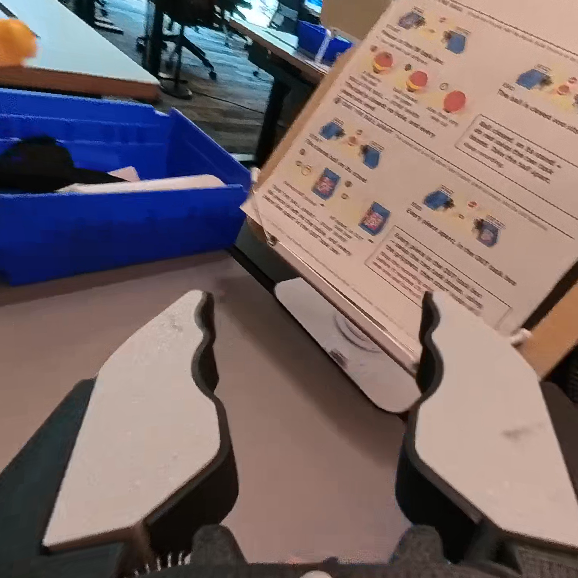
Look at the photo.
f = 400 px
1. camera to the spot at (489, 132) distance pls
About 35.1 centimetres
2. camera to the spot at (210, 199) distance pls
About 47.8 centimetres
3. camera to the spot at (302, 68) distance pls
About 186.2 centimetres
